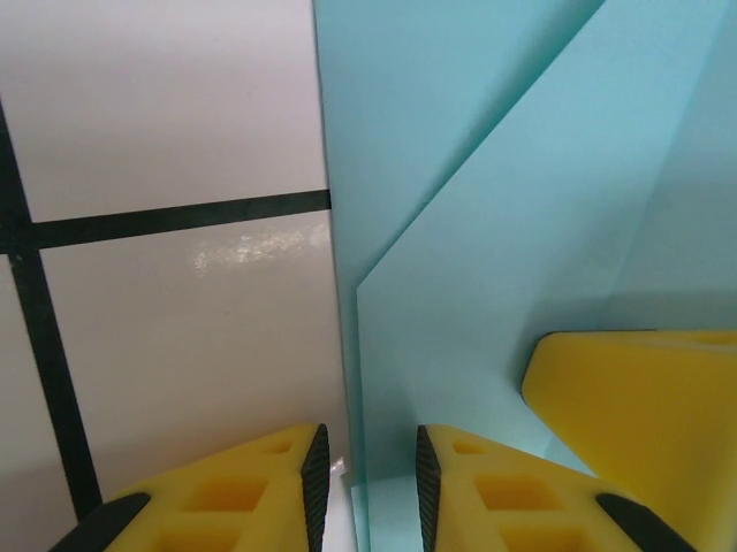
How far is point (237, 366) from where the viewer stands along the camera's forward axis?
0.280 ft

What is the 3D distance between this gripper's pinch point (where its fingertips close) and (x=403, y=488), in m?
0.022

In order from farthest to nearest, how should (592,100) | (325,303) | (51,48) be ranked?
(592,100) > (325,303) > (51,48)

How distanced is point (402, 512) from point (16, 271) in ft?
0.305

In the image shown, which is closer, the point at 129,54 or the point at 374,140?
the point at 129,54

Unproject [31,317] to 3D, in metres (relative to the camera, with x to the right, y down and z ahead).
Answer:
(-0.051, 0.006, 0.069)

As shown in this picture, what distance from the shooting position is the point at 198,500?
0.068 meters

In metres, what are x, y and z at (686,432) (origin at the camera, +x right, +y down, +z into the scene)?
(0.048, 0.023, 0.068)

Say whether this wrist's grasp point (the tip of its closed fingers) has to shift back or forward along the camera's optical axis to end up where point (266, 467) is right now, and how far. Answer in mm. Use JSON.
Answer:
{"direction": "back", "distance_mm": 22}

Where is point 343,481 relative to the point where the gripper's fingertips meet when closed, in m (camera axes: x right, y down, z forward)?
(-0.006, 0.010, 0.006)

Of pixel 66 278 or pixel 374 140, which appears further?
pixel 374 140

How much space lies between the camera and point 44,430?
0.071 m

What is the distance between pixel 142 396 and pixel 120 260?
2.3cm

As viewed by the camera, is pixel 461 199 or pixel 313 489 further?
pixel 461 199

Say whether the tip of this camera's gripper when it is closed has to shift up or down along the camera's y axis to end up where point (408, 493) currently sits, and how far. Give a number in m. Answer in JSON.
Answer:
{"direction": "down", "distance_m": 0.017}

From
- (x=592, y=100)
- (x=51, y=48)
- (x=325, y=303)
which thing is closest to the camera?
(x=51, y=48)

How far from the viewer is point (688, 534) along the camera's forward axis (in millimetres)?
66

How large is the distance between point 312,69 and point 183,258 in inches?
1.70

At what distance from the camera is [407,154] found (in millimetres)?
97

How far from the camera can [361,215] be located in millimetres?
94

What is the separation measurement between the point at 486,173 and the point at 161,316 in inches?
2.99

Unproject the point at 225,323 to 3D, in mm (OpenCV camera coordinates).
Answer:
(-26, 8, 83)

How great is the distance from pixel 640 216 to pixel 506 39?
0.062m

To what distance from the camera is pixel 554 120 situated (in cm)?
11.2

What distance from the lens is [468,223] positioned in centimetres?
10.5

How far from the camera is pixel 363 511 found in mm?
104
